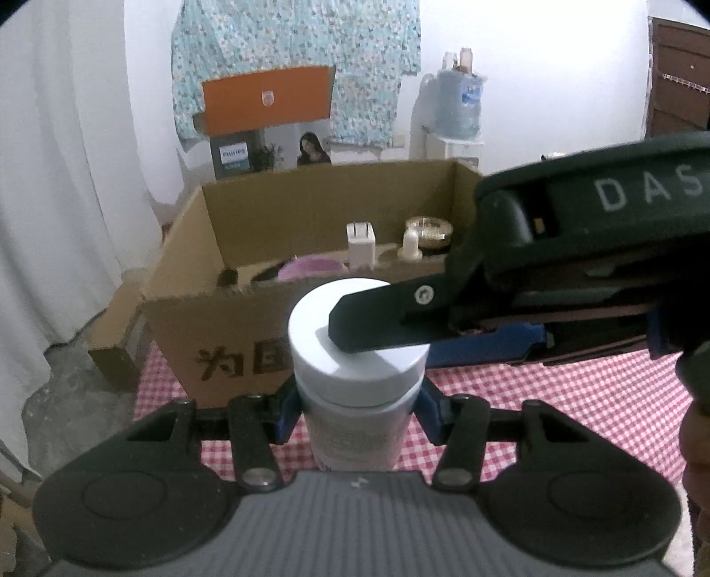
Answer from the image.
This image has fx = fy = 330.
Prompt: State how much farther from the camera pixel 162,266 is than pixel 516,219.
Response: 145 mm

Prompt: What's the camera's distance to pixel 451,35?
Response: 1301 mm

Prompt: What depth does the camera see pixel 424,302 at?
Response: 74 mm

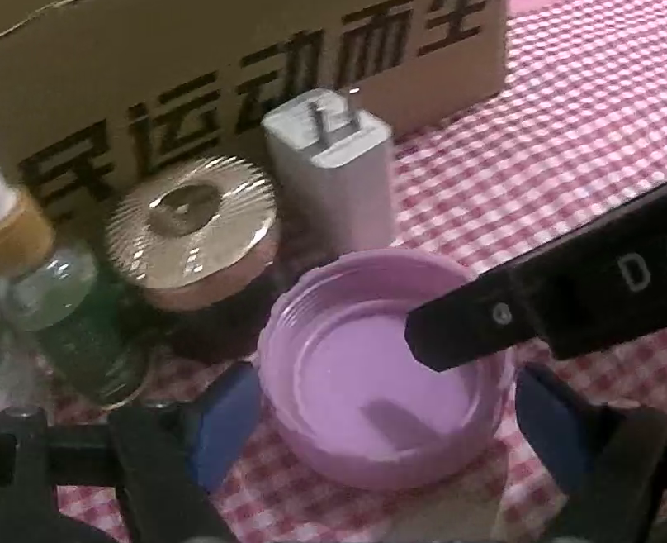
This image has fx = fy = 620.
Prompt: State how much farther from the camera pixel 67,23 is than pixel 613,507.
Response: 77 mm

Prompt: What's the camera's distance to pixel 283,525?
Response: 160 mm

Prompt: What depth does the camera see pixel 368,34 at?
Response: 201 mm

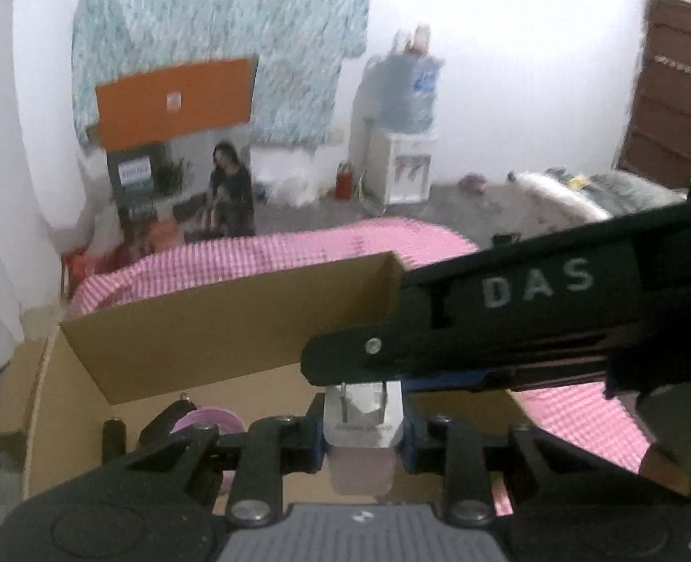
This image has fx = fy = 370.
Prompt: State how much farther from the camera pixel 269,34 is than pixel 423,354.
Response: 1252 mm

Prompt: What's the camera's distance to pixel 54,408?
Response: 190 mm

Prompt: What depth does the camera see pixel 347,400 at?
Response: 108 mm

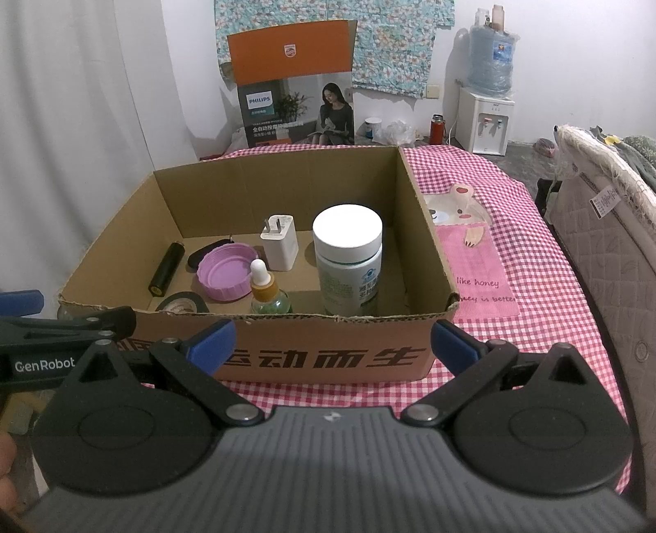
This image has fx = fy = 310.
Prompt: State how much farther from the camera pixel 280,360 is than pixel 445,399.
Response: 153 mm

Prompt: What's the camera's distance to pixel 387,487?
Response: 38 mm

Prompt: What depth does the camera see pixel 239,206 at?
Response: 368 mm

